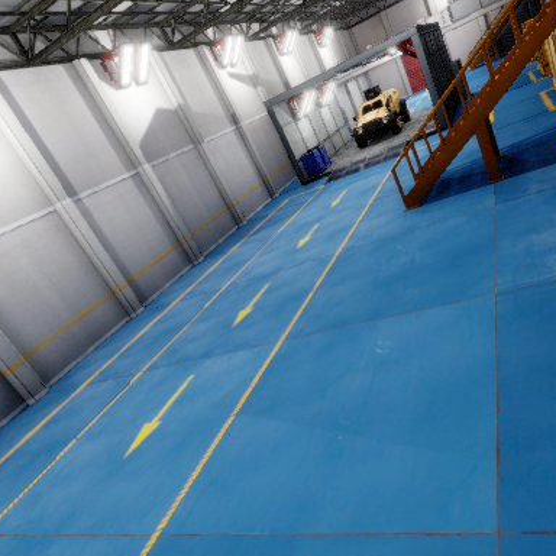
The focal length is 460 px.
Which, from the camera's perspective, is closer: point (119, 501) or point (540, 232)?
point (119, 501)

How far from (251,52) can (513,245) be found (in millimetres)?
24072

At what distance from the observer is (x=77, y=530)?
669cm

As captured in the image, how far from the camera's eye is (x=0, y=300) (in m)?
13.0

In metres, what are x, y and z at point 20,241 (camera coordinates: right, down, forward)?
(-6.95, -0.99, 13.82)

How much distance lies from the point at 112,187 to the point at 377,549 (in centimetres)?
1537

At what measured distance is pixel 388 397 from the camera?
5.88m

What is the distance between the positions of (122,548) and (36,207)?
11.2 metres

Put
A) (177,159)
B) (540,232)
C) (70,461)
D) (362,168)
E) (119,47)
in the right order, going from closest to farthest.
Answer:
1. (540,232)
2. (70,461)
3. (119,47)
4. (177,159)
5. (362,168)

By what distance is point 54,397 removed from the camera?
1239cm

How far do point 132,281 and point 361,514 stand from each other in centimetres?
1347

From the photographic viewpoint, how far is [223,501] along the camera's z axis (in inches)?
224

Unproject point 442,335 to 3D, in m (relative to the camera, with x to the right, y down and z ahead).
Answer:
(2.43, 0.84, 6.52)

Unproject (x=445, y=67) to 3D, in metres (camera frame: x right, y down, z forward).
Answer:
(9.51, -11.84, 25.33)

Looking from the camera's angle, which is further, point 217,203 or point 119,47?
point 217,203

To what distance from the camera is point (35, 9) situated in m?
14.6

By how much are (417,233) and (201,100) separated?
15.4 metres

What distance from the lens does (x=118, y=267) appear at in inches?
637

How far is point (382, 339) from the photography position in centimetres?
721

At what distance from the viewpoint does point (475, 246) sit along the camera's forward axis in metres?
8.56

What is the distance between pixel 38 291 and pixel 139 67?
976 cm

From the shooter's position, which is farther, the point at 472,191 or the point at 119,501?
the point at 472,191

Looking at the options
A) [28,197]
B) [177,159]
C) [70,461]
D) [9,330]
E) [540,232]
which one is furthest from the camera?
[177,159]
